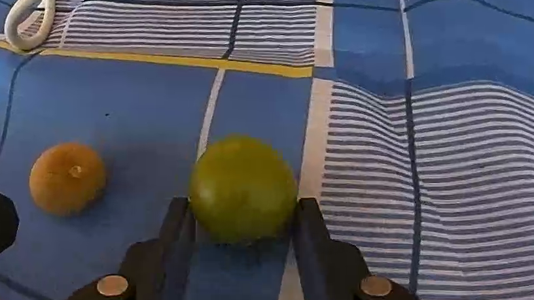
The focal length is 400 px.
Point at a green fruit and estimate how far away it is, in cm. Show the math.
Pixel: (242, 187)
Endpoints: (189, 189), (296, 189)
Span in pixels = 296 - 189 = 107 px
Real span: about 3.1 cm
Depth = focal length * real span / span in pixels = 400 * 3.1 / 107 = 11.6 cm
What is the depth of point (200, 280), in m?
0.118
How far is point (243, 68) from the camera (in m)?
0.162
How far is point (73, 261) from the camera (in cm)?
12.5
